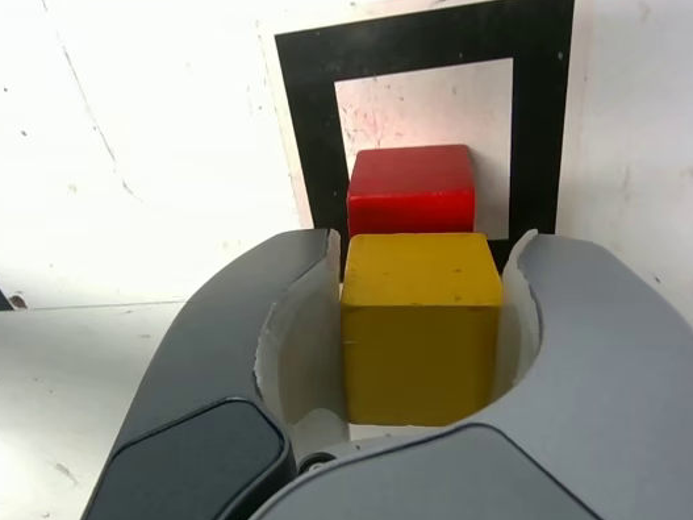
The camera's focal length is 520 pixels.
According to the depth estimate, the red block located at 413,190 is 165 mm from the camera.
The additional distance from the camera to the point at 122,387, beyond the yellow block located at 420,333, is 168 mm.
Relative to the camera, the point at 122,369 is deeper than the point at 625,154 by 91 mm.
